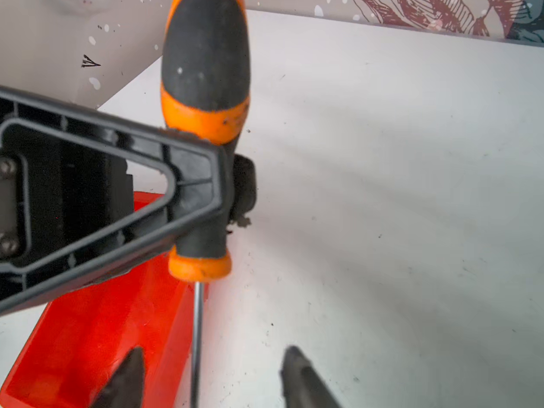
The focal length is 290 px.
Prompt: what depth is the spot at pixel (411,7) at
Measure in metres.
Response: About 0.478 m

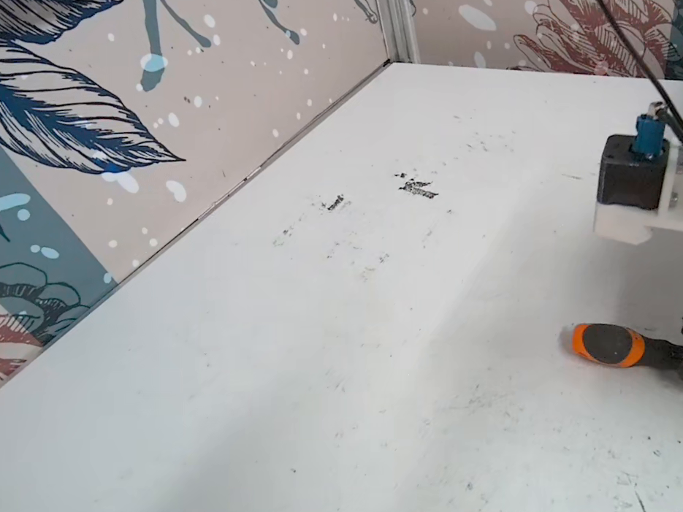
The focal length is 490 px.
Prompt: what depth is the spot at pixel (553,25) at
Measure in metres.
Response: About 0.672 m

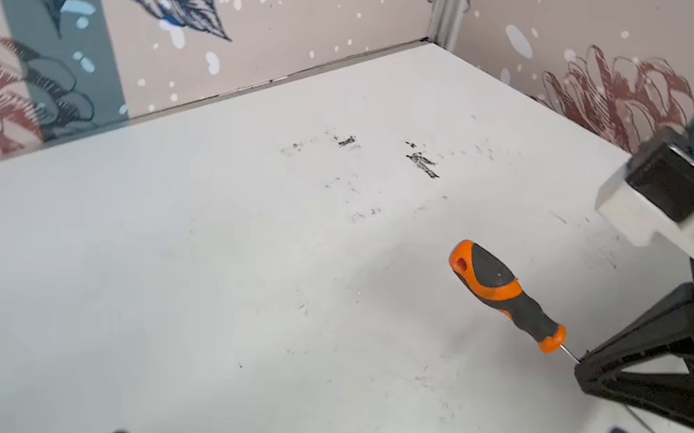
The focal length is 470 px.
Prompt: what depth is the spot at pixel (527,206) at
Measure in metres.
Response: About 0.509 m

